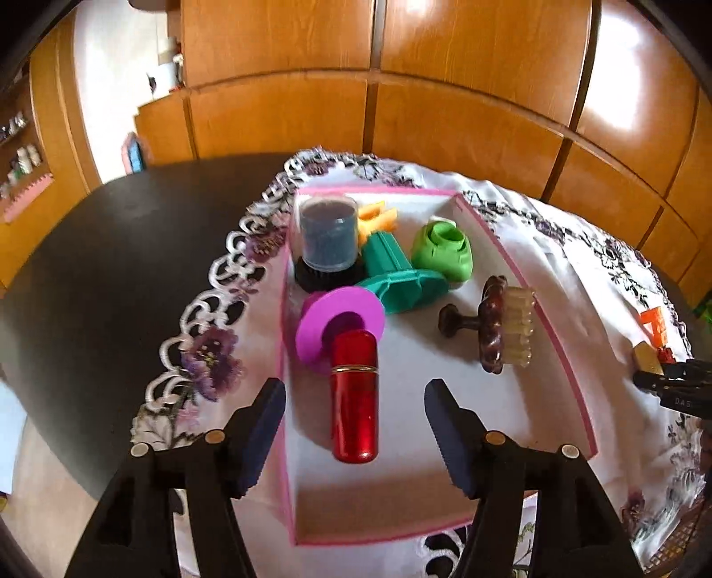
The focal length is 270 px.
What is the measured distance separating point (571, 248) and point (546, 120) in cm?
25.8

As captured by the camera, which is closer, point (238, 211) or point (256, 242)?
point (256, 242)

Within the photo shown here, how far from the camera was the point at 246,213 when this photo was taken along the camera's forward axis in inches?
11.69

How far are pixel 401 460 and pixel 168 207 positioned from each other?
0.435 meters

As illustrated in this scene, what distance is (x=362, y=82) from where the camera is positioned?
34.9 cm

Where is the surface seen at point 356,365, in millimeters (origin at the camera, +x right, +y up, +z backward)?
(1, -29, -143)

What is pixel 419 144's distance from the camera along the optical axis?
0.426m

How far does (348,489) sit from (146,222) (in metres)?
0.417

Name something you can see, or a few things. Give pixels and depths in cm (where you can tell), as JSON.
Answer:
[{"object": "brown brush", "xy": [498, 324], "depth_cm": 14.7}, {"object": "red metallic tube", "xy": [353, 395], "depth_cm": 13.7}, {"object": "teal spool", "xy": [394, 276], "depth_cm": 18.0}, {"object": "dark table", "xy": [111, 248]}, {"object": "purple disc", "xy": [340, 324], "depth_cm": 15.7}, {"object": "pink-rimmed white box", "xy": [423, 355], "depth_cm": 18.4}]

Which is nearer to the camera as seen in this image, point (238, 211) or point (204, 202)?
point (238, 211)

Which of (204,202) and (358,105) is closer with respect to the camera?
(204,202)

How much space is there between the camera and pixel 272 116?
410mm

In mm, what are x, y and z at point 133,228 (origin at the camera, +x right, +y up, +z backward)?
(-326, 122, -294)

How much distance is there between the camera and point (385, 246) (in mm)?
203

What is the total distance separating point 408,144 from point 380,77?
140 millimetres

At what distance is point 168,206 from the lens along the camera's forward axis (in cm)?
32.7

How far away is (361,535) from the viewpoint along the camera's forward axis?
10.8 cm

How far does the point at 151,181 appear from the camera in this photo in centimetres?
40.8
